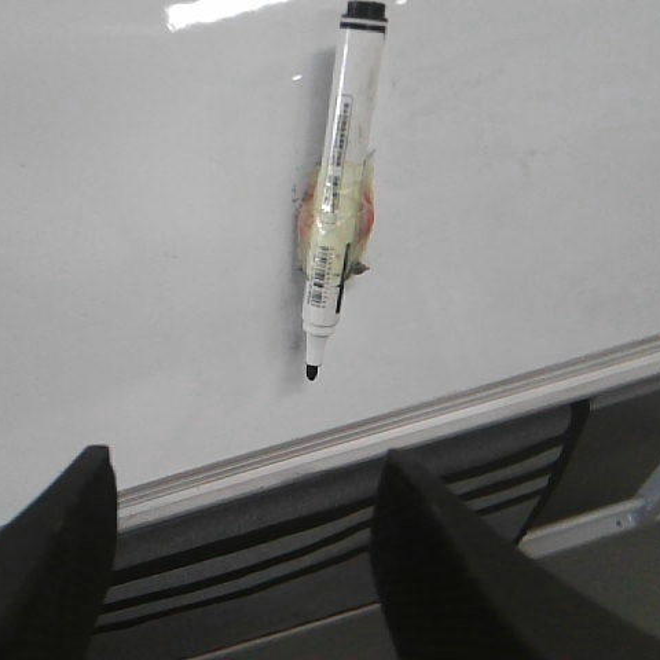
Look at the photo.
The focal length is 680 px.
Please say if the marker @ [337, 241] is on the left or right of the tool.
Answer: Right.
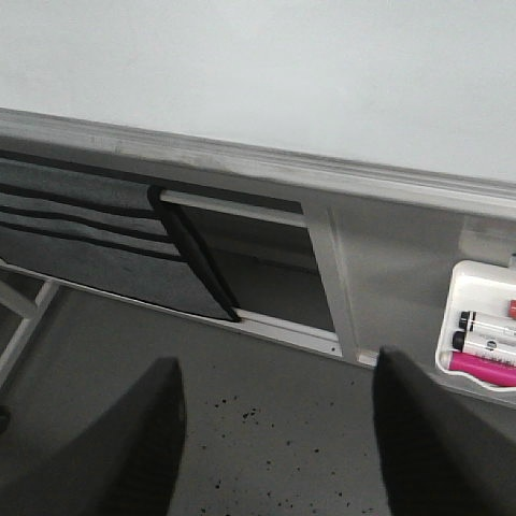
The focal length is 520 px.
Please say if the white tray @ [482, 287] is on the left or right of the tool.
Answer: Right.
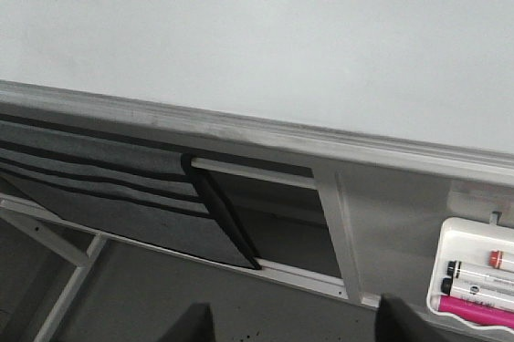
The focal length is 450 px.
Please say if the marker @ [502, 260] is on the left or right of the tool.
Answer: Right.
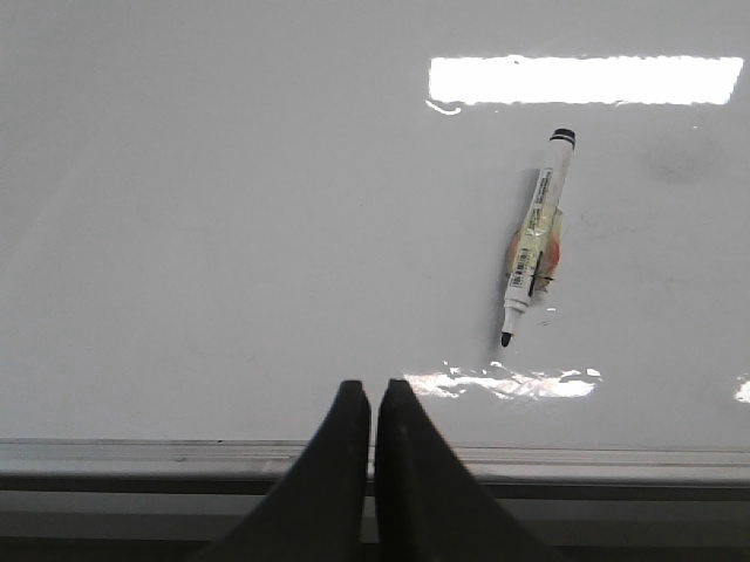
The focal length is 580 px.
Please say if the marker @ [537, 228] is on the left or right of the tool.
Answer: Right.
